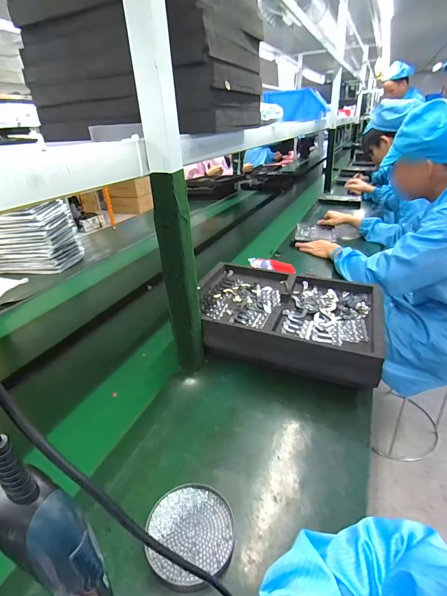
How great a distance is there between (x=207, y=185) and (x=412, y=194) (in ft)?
5.563

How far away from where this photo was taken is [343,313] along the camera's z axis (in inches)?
28.52

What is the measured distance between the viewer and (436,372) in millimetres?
1020

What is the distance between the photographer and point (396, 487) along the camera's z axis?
111.0cm

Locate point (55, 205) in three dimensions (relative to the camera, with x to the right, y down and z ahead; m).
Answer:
(-0.652, -0.359, 1.240)

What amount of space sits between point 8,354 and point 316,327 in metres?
0.942

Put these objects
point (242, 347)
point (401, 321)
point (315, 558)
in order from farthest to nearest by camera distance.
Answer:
1. point (401, 321)
2. point (242, 347)
3. point (315, 558)

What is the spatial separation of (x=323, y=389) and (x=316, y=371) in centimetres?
3.6

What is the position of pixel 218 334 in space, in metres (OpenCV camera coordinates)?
(-0.011, 0.076, 0.669)

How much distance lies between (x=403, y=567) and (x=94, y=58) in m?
0.822

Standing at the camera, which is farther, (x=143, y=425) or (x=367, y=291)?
(x=367, y=291)

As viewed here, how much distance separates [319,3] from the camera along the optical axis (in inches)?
81.58

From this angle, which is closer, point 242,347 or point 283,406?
point 283,406

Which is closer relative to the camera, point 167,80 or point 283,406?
point 167,80

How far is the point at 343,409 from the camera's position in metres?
0.586

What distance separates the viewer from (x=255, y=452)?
519mm

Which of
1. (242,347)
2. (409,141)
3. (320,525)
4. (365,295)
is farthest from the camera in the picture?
(409,141)

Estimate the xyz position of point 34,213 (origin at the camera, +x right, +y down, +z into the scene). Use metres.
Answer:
(-0.677, -0.303, 1.145)

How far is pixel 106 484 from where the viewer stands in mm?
475

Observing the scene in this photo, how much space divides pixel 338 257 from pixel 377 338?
1.795ft

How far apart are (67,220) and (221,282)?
80.2 centimetres

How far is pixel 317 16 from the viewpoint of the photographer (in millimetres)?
2105

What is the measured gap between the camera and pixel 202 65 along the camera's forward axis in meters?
0.525
